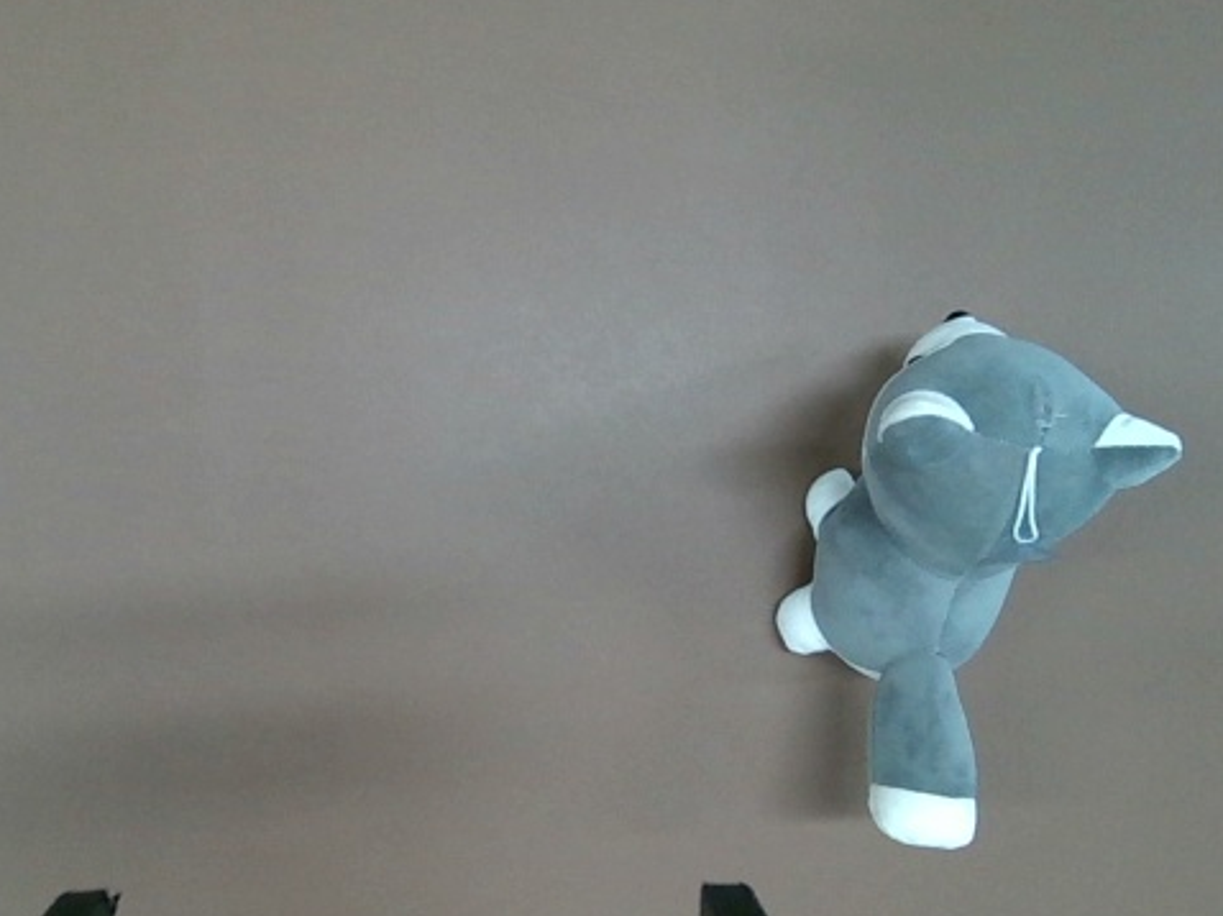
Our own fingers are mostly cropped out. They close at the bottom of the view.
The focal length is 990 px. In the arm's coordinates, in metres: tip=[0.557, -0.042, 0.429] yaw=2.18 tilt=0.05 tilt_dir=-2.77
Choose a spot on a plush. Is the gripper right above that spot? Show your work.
Plush: at (994, 449)
Spot straight below the gripper: (442, 591)
Offset right in the image ≈ 0.254 m
Offset up in the image ≈ 0.078 m
Image right, in the arm's axes = (cos(yaw), sin(yaw)) = (cos(2.18), sin(2.18)) = (-0.572, 0.820)
Image up, in the arm's axes = (-sin(yaw), cos(yaw)) = (-0.820, -0.572)
Move = offset right × image right + offset up × image up = 0.254 × (-0.572, 0.820) + 0.078 × (-0.820, -0.572) = (-0.209, 0.164) m
New position = tip + move = (0.557, -0.042) + (-0.209, 0.164) = (0.348, 0.122) m
Distance to move = √((-0.209)² + 0.164²) = 0.266 m
Lined up (within 0.02 m)? 0.266 ≥ 0.02, so no
